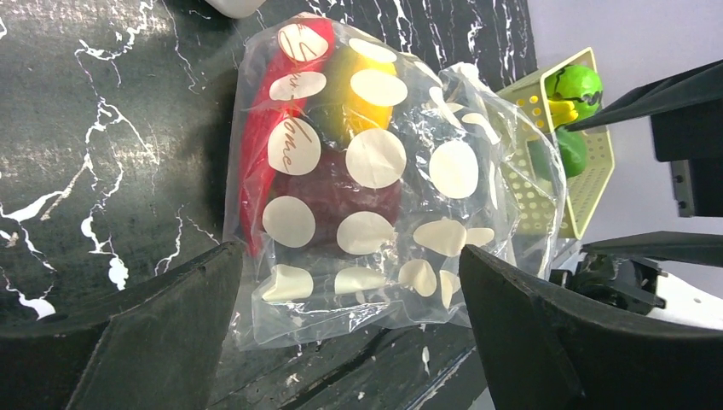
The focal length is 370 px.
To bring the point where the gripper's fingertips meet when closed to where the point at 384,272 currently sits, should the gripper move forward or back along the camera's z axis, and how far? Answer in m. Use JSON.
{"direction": "forward", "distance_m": 0.059}

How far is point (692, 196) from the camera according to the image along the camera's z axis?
262 millimetres

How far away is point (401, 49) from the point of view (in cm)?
37.1

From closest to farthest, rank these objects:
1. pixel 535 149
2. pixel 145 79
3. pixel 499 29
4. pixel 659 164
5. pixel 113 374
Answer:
1. pixel 113 374
2. pixel 145 79
3. pixel 535 149
4. pixel 499 29
5. pixel 659 164

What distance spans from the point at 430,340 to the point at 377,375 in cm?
8.0

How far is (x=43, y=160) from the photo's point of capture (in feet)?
0.554

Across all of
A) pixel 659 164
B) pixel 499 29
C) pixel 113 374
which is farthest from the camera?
pixel 659 164

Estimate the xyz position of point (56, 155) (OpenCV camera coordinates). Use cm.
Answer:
(-14.1, -2.5, 17.2)

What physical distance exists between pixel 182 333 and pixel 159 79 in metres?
0.165

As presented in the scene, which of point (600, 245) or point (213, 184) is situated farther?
point (600, 245)

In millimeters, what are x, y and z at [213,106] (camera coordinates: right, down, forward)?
(-88, -64, 229)

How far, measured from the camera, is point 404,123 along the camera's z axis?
188 mm

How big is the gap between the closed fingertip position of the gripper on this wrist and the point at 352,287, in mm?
65

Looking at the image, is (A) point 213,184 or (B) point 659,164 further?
(B) point 659,164

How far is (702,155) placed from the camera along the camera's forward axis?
251 millimetres

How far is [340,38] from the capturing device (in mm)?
210

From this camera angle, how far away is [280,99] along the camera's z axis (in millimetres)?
185

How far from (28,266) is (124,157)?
0.214 feet

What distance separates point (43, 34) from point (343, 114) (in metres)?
0.147

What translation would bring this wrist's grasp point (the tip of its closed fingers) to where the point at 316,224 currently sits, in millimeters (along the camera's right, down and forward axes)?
(-17, -10, 35)

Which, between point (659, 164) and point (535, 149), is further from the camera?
point (659, 164)

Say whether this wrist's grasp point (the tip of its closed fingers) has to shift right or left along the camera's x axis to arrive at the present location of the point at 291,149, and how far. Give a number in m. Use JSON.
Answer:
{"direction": "left", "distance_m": 0.028}

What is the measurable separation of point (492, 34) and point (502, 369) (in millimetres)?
539

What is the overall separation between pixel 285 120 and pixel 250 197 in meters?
0.042

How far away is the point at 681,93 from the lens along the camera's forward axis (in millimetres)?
230

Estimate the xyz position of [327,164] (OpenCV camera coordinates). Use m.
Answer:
(-0.013, -0.021, 0.179)

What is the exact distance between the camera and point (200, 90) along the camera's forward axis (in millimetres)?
224
